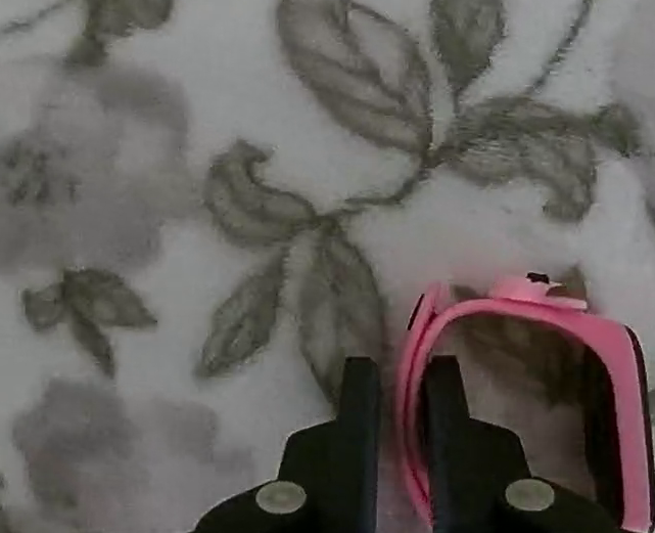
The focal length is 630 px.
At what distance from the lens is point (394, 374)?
5.12 inches

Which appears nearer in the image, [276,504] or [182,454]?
[276,504]

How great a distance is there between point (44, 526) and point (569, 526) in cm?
12.4

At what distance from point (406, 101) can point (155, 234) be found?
0.064 meters

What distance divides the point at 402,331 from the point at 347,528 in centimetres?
5.7

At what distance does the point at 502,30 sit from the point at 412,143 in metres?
0.036

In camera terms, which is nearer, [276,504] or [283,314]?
[276,504]

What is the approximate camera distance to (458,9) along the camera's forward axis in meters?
0.137

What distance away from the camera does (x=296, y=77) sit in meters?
0.140

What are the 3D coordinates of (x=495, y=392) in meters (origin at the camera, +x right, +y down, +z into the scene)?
(0.035, 0.027, 0.128)

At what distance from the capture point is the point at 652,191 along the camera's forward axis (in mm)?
127

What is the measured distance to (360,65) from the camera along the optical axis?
0.453 feet

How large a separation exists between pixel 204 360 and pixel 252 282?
2.0cm

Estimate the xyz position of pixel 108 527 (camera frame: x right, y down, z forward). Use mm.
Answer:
(-52, 62, 134)

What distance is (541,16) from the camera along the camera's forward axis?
0.441 ft

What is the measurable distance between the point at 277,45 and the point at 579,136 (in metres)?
0.073

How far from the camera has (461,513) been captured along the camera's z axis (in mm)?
80

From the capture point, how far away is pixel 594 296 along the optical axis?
127mm

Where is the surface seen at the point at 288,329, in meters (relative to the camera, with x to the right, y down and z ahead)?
(-0.008, 0.014, 0.134)

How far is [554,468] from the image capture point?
0.124 m
